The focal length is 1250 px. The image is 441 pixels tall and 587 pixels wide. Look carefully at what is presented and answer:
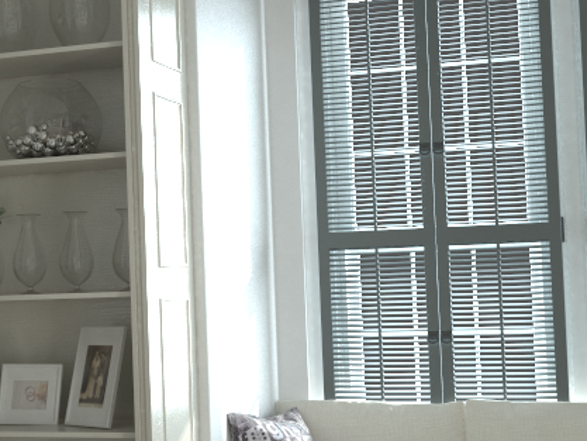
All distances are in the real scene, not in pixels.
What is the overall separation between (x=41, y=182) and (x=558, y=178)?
1772 millimetres

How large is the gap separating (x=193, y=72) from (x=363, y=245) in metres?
1.02

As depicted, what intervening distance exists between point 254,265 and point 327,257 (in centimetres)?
32

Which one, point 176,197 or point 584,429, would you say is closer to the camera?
point 176,197

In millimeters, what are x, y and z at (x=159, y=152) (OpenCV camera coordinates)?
(-397, -200, 3686)

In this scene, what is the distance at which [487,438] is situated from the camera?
170 inches

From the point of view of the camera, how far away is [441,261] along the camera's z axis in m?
4.49

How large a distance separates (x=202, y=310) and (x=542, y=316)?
125 cm

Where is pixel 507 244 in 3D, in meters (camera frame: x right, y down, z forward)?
(0.76, 0.09, 4.54)

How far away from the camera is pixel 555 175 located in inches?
173

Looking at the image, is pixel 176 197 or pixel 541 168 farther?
pixel 541 168

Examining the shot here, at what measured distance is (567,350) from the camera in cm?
443

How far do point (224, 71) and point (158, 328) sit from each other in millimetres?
1030

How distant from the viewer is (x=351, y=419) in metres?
4.47

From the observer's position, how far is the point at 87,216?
158 inches

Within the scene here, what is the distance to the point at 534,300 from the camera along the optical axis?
4.51m

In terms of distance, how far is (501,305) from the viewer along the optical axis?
14.6ft

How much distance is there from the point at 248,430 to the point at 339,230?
3.06ft

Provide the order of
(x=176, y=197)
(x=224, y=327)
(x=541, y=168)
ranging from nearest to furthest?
1. (x=176, y=197)
2. (x=224, y=327)
3. (x=541, y=168)

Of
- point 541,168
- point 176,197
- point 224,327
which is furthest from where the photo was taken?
point 541,168

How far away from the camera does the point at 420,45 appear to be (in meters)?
4.54

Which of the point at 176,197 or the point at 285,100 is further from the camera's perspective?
the point at 285,100

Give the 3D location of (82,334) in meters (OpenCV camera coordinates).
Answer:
(-0.66, 0.36, 3.86)
